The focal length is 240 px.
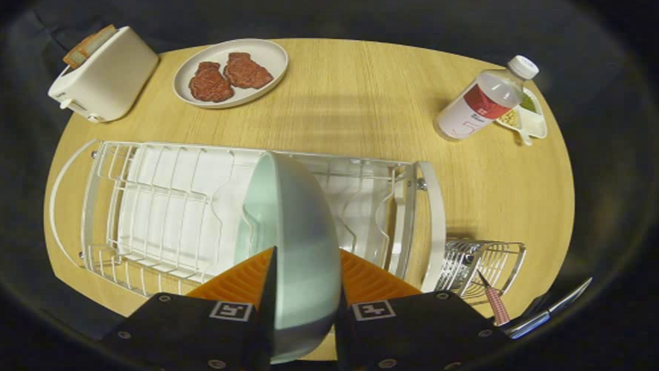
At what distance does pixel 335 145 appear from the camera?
0.316m

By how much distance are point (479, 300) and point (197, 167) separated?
0.469m

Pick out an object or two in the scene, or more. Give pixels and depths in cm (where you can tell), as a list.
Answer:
- white wire dish rack [171,210]
- shiny metal handle [551,311]
- pale green plate [293,240]
- small wire basket [480,263]
- pink-handled utensil [493,302]
- bottle [484,99]: 21.3 cm

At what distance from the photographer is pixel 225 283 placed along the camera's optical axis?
0.315 feet

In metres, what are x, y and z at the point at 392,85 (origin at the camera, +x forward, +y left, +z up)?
(0.337, -0.102, 0.172)

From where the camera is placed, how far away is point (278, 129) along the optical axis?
31.6 cm

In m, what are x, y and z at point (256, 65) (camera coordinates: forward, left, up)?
(0.325, 0.109, 0.215)

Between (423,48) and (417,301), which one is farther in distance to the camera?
(423,48)

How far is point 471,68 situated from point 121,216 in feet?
2.233

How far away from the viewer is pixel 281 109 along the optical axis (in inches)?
12.70

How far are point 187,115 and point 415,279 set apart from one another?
17.31 inches

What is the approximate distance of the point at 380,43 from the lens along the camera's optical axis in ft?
1.163

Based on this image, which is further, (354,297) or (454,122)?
(454,122)

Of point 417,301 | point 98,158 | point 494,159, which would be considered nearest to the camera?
point 417,301

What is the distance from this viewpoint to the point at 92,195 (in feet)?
0.745

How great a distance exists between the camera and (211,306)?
0.235 ft

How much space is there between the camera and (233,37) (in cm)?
37.3

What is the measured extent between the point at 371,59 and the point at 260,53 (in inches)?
7.27
